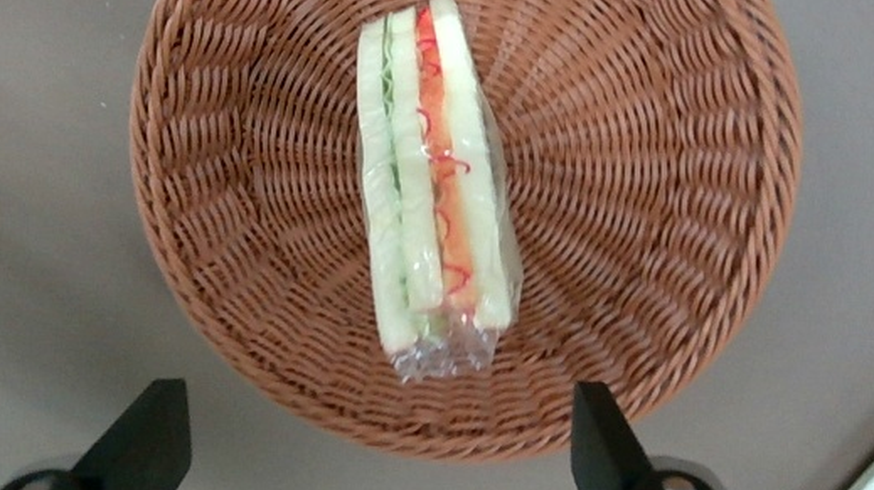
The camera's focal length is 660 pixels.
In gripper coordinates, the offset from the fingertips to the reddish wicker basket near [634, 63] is 107 millimetres right, 83 millimetres up and 159 millimetres forward.
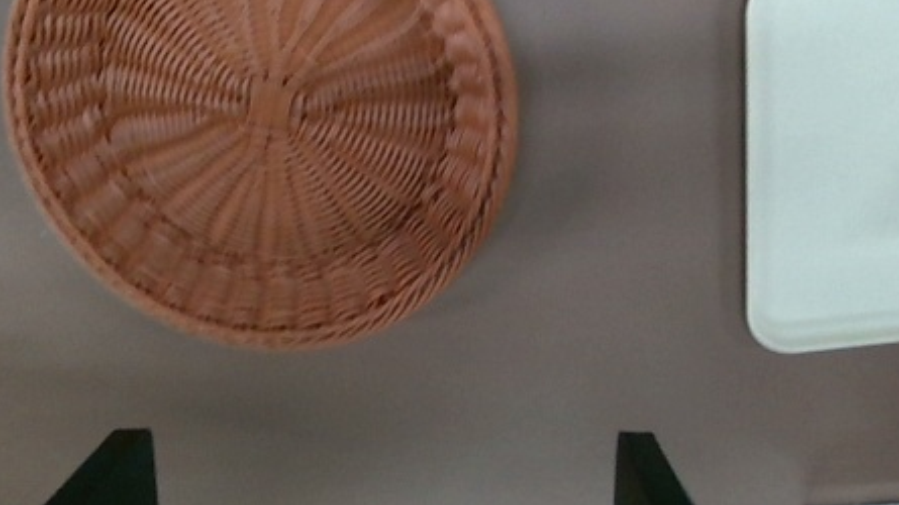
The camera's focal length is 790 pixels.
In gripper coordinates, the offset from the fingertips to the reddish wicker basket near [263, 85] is 101 millimetres left, 64 millimetres up and 334 millimetres forward.
